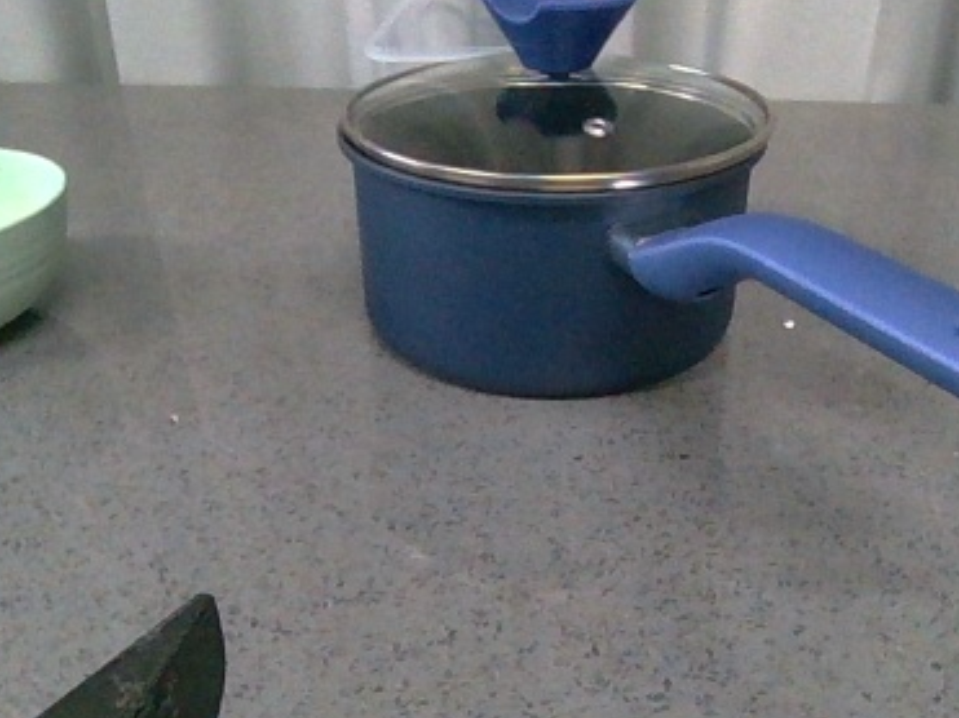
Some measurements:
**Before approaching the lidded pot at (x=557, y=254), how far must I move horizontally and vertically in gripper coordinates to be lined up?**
0.1 inches left; 2.7 inches down.

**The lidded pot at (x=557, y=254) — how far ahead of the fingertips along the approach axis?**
10.3 inches.

